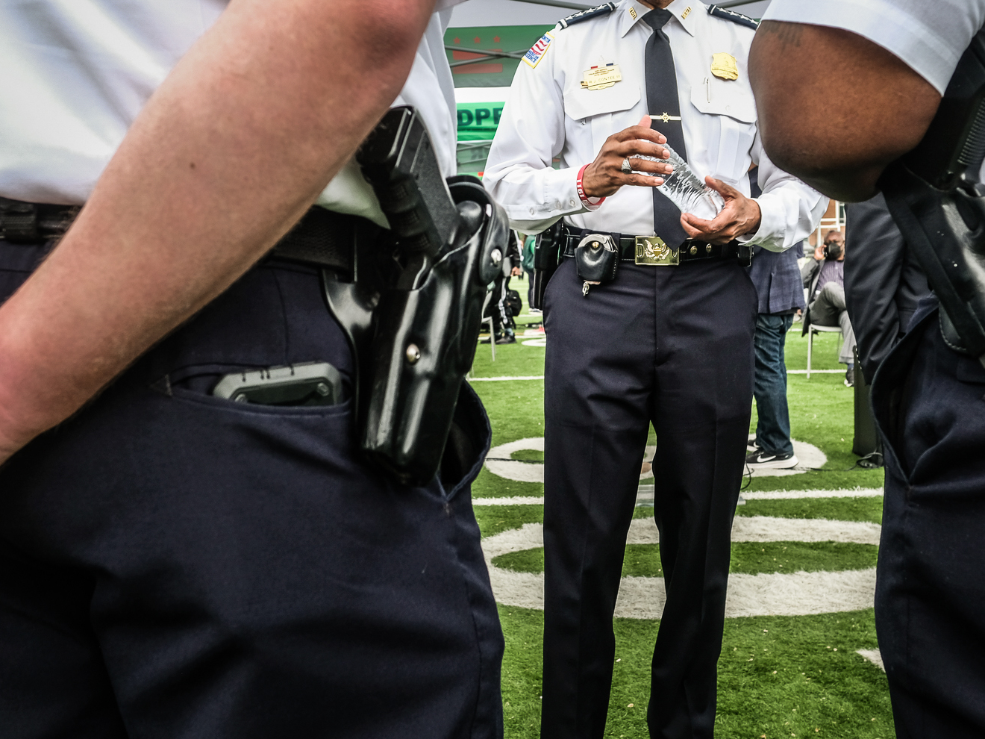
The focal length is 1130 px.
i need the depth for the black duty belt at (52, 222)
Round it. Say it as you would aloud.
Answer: twenty-six inches
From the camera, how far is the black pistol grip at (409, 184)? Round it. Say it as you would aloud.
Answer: twenty-eight inches
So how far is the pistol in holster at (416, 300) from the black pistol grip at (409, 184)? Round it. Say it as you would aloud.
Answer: three inches
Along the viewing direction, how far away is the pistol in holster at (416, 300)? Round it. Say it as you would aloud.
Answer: twenty-nine inches
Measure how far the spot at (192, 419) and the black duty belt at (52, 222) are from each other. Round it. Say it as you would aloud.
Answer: six inches
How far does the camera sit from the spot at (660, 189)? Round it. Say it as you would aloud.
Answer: seventy-four inches
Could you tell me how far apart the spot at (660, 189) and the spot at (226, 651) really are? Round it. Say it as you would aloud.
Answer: fifty-two inches
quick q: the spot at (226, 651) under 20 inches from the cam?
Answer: no
